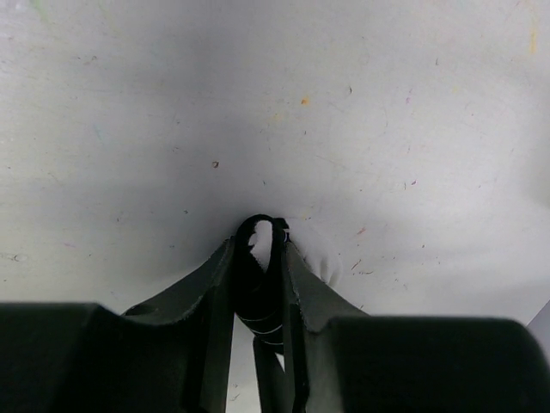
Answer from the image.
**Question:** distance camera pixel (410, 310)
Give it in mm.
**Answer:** about 288 mm

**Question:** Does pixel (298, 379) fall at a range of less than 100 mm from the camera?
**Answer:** yes

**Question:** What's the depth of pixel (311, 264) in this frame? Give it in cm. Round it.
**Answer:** about 19 cm

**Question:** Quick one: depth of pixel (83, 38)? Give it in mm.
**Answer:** about 91 mm

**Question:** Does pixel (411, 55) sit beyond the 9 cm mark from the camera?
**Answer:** yes

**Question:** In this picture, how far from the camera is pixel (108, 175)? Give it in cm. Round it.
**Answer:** about 11 cm

